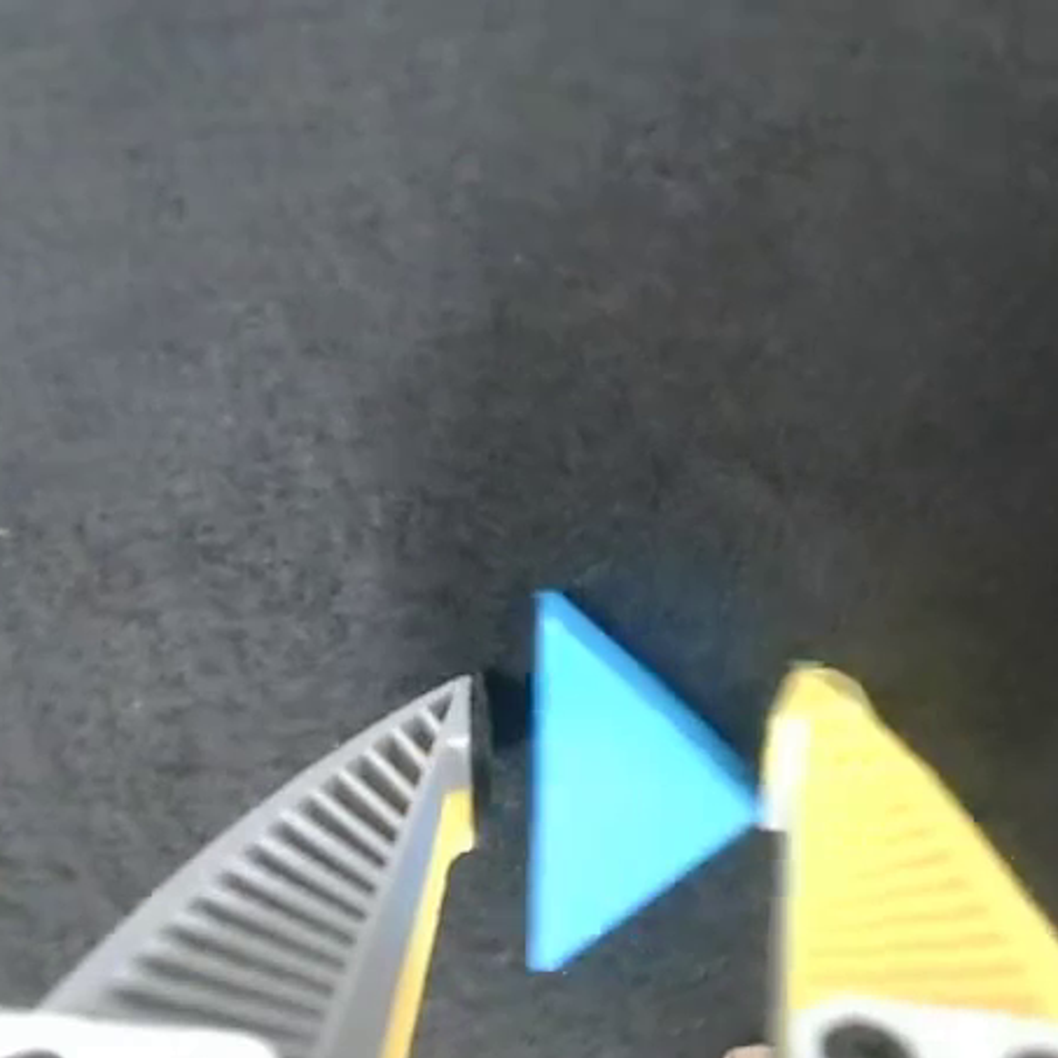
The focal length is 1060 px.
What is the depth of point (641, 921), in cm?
11.8
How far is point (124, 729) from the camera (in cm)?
10.5
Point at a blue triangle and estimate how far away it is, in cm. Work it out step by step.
Location: (610, 781)
Opposite edges: (527, 780), (754, 784)
Apparent size = √((754 - 527)² + (784 - 780)²) = 227 px
Actual size ≈ 2.3 cm
Depth = focal length × actual size / apparent size = 1060 × 2.3 / 227 = 10.7 cm
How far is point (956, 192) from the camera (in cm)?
8.1
